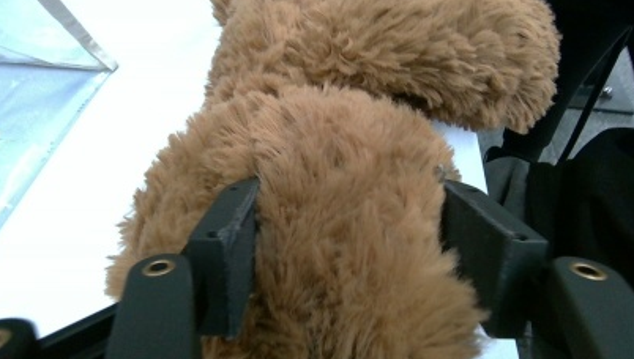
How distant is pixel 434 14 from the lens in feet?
0.555

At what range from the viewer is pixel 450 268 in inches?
3.30

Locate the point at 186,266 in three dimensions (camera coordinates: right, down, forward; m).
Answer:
(-0.025, 0.017, 0.066)

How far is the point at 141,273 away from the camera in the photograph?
0.064 metres

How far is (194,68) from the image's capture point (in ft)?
0.954

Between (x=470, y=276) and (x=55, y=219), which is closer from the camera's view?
(x=470, y=276)

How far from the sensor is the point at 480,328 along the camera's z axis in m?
0.077

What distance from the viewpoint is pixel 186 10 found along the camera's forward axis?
33.9cm

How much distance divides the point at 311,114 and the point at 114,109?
0.687 ft

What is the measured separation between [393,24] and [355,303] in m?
0.140

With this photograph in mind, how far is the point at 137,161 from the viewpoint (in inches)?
9.35

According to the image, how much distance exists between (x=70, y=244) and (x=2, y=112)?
0.145m

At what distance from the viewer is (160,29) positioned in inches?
12.68

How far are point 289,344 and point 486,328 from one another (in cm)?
4.7

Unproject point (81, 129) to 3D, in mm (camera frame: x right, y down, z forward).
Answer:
(-176, -37, 255)

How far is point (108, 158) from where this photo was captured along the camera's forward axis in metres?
0.240

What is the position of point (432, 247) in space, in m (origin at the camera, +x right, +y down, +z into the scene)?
(0.030, 0.018, 0.087)

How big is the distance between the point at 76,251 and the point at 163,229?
0.137 m

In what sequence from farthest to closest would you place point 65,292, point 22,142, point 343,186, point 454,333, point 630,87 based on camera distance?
1. point 630,87
2. point 22,142
3. point 65,292
4. point 343,186
5. point 454,333

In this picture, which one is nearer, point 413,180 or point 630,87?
point 413,180

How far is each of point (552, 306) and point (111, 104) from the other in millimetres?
302

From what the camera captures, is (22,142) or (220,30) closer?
(22,142)

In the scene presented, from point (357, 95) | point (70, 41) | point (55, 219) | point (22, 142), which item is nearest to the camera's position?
point (357, 95)
